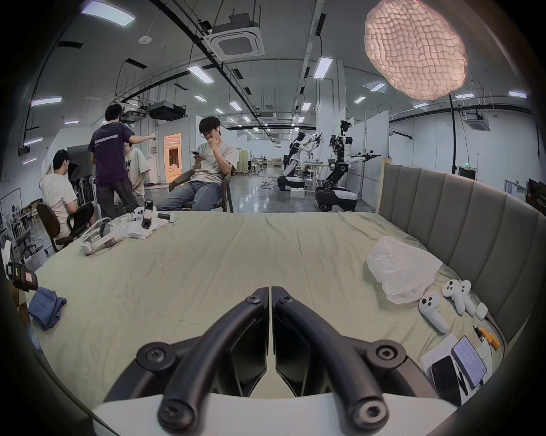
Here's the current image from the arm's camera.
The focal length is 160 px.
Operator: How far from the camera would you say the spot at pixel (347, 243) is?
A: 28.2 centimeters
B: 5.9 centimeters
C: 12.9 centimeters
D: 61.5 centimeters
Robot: D: 61.5 centimeters
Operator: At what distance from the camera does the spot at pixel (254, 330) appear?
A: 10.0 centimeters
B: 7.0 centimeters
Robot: B: 7.0 centimeters
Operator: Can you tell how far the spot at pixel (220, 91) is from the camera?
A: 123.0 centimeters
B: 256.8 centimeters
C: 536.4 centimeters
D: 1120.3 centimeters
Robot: C: 536.4 centimeters
